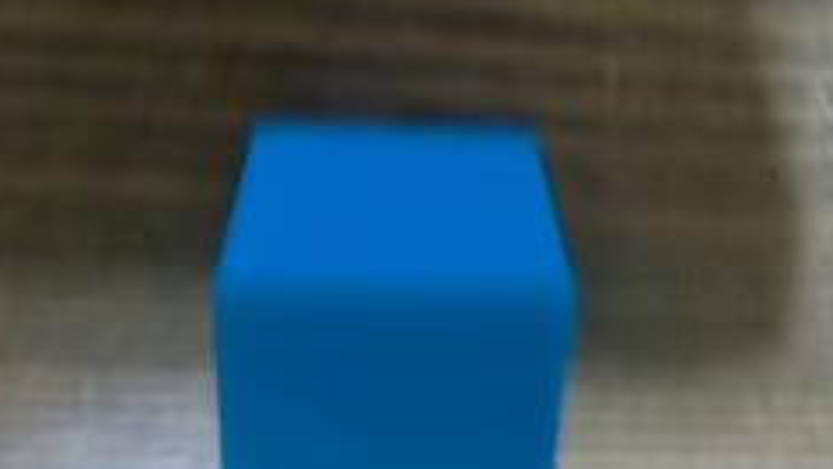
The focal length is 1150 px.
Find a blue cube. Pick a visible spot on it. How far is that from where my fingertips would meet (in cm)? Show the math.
Where the fingertips would meet: at (373, 464), depth ≈ 9.8 cm
Blue cube: at (393, 323), depth ≈ 8.1 cm
Ahead = object depth - fingertip depth = 8.1 - 9.8 = -1.7 cm
Right of the fingertips ≈ 0.1 cm
Down from the fingertips ≈ -1.5 cm
Total distance = sqrt(ahead^2 + right^2 + down^2) = sqrt((-1.7)^2 + 0.1^2 + (-1.5)^2) = 2.3 cm
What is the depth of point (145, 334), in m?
0.113
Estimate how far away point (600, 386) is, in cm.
11.5
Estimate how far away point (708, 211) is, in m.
0.107
